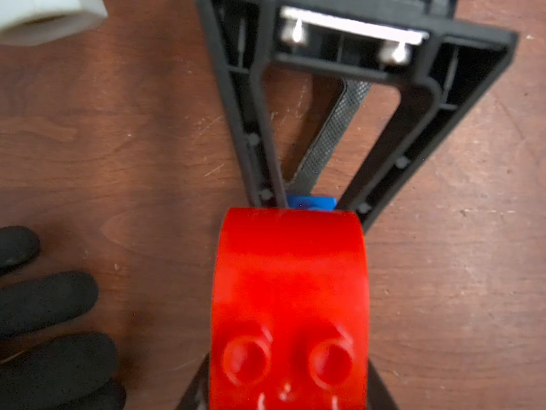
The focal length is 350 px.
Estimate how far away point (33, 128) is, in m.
0.175
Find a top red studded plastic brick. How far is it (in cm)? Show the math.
Position in the image: (288, 298)
Edge pixels: (212, 334), (368, 338)
Span in the image = √((368 − 212)² + (338 − 334)²) = 156 px
True span ≈ 3.2 cm
Distance from the camera = focal length × true span ÷ span in the image = 350 × 3.2 ÷ 156 = 7.2 cm
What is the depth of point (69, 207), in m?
0.173
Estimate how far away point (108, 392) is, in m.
0.152
